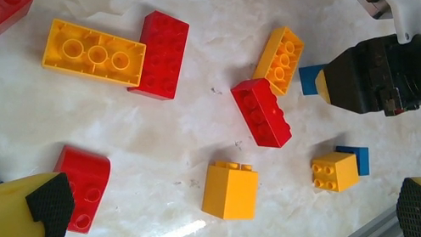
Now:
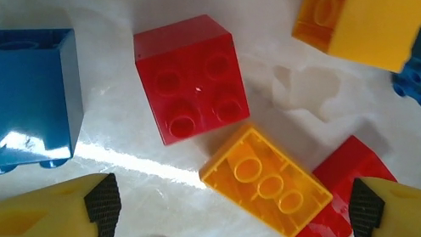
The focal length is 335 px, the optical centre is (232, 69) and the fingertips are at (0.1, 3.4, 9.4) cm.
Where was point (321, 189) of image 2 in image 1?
[134, 43]
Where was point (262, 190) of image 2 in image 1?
[93, 59]
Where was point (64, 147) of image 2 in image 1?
out of view
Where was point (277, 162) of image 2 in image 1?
[92, 38]
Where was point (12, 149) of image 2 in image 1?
out of view
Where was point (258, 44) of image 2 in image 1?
out of view
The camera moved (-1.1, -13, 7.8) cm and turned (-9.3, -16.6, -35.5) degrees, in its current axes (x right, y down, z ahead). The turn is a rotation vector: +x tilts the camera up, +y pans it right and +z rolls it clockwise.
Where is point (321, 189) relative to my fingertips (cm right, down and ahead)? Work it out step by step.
Same point in image 1: (134, 43)
Lens distortion: small
Corrected for the turn = (134, 43) rotated by (9.3, 16.6, 35.5) degrees = (276, -32)
Disparity in y = -32 - 189 = -221 px
Pixels from centre = -32 - 69 = -101 px
Depth = (focal length * move down - pixels from centre * move ahead) / disparity = (335 * (-13) - (-101) * 7.8) / (-221) = (-4355 - (-787.8)) / (-221) = -3567.2 / (-221) = 16.1 cm
Right of the camera = (x - centre x) * depth / focal length = (321 - 232) * 16.1 / 335 = 4.3 cm
Down from the camera = (y - centre y) * depth / focal length = (189 - 69) * 16.1 / 335 = 5.8 cm
From the fingertips = (right, down, depth) - fingertips = (4.3, 5.8, 16.1) - (0.1, 3.4, 9.4) = (4.2, 2.4, 6.7) cm
Between the fingers? no
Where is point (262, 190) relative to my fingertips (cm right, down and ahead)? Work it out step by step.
Same point in image 1: (93, 59)
Lens distortion: small
Corrected for the turn = (93, 59) rotated by (9.3, 16.6, 35.5) degrees = (235, -39)
Disparity in y = -39 - 190 = -229 px
Pixels from centre = -39 - 69 = -108 px
Depth = (focal length * move down - pixels from centre * move ahead) / disparity = (335 * (-13) - (-108) * 7.8) / (-229) = (-4355 - (-842.4)) / (-229) = -3512.6 / (-229) = 15.3 cm
Right of the camera = (x - centre x) * depth / focal length = (262 - 232) * 15.3 / 335 = 1.4 cm
Down from the camera = (y - centre y) * depth / focal length = (190 - 69) * 15.3 / 335 = 5.5 cm
From the fingertips = (right, down, depth) - fingertips = (1.4, 5.5, 15.3) - (0.1, 3.4, 9.4) = (1.3, 2.1, 5.9) cm
Between the fingers? no
